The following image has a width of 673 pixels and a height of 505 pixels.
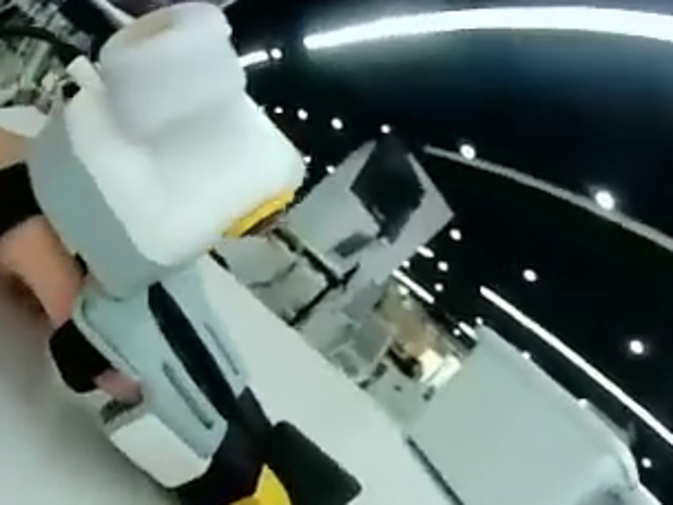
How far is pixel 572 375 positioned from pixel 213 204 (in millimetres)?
5464

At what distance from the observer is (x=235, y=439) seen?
155 millimetres

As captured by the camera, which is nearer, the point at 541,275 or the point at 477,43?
the point at 477,43

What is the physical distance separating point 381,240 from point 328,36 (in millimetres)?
3114

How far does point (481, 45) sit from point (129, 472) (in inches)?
148.50

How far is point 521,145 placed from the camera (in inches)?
150.13

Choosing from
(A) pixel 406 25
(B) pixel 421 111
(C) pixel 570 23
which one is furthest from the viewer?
(B) pixel 421 111

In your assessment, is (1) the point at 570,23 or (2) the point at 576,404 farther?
(1) the point at 570,23

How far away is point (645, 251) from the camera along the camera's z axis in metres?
3.282

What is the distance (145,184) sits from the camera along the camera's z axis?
0.388ft

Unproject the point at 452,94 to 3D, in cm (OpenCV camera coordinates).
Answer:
(104.3, -149.4, 405.0)

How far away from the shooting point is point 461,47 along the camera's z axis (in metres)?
3.465

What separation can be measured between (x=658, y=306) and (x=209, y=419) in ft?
14.424

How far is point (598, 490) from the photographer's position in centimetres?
60.6

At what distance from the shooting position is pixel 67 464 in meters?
0.121

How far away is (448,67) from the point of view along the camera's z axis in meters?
3.806

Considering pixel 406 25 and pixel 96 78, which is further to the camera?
pixel 406 25

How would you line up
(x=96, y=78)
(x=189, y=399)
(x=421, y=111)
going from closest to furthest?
1. (x=96, y=78)
2. (x=189, y=399)
3. (x=421, y=111)

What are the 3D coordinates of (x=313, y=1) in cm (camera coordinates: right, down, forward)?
(-20.3, -252.5, 415.5)

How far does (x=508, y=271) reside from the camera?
5210mm

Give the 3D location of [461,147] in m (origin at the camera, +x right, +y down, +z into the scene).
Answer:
(1.247, -1.108, 4.571)

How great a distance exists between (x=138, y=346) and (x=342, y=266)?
1.980m

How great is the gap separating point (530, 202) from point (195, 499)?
15.454ft
